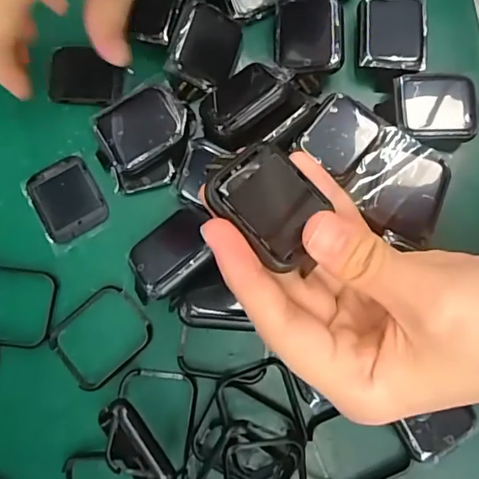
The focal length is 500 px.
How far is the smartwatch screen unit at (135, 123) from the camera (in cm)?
25.0
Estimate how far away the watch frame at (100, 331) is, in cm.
24.2
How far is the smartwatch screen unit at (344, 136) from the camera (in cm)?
24.9
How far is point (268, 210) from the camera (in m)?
0.17
